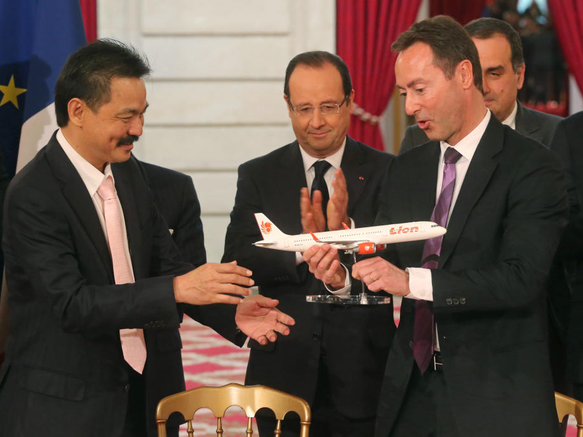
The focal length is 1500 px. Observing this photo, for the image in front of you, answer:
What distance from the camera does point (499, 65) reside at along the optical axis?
257 inches

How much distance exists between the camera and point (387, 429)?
4707mm

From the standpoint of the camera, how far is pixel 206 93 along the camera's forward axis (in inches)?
634

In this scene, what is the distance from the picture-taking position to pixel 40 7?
7545 millimetres

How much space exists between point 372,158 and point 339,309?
74cm

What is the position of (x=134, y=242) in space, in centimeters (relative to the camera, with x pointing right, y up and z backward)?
(-52, -8, -494)

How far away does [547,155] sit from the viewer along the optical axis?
444 cm

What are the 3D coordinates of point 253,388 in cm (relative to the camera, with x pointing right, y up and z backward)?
(-13, -57, -507)

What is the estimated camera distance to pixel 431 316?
179 inches

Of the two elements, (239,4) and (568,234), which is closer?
(568,234)

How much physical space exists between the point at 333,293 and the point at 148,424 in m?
0.76

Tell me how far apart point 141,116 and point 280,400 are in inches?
41.2

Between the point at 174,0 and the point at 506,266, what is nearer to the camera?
the point at 506,266

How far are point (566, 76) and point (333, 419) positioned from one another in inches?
704

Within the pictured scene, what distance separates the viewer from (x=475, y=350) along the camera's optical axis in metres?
4.36

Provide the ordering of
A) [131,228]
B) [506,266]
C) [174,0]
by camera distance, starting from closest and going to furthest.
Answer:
1. [506,266]
2. [131,228]
3. [174,0]

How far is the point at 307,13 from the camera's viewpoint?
1599 cm

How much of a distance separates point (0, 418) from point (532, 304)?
162 centimetres

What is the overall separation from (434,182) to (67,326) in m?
1.27

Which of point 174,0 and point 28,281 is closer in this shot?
point 28,281

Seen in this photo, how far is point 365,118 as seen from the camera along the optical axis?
637 inches

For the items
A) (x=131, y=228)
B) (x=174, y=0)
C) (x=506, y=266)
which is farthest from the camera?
(x=174, y=0)

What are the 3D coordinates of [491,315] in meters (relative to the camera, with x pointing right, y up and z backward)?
(0.58, -0.28, -4.38)
